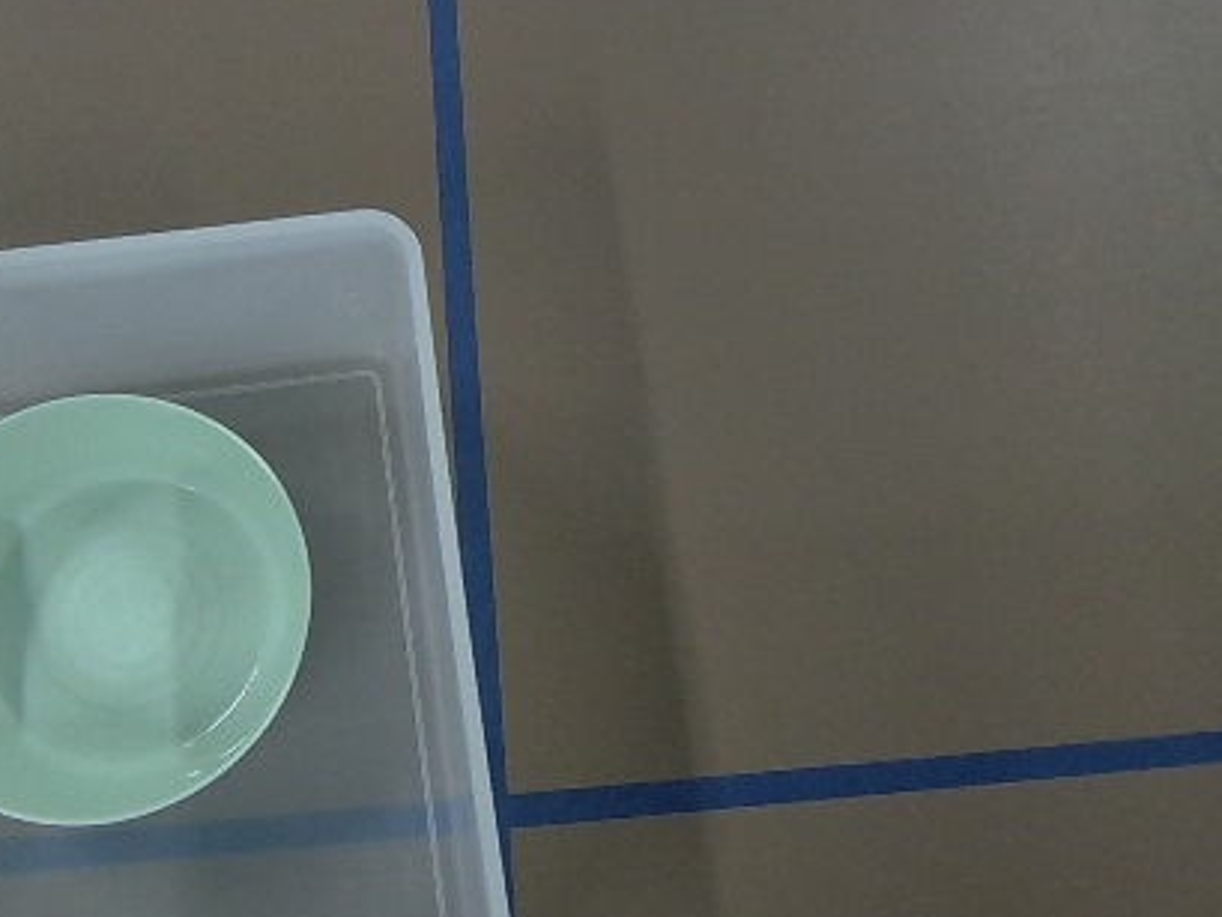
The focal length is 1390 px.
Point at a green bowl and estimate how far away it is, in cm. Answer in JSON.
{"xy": [94, 610], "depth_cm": 43.2}
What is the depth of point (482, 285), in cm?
47.4
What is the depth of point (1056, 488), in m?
0.474
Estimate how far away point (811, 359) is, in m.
0.477
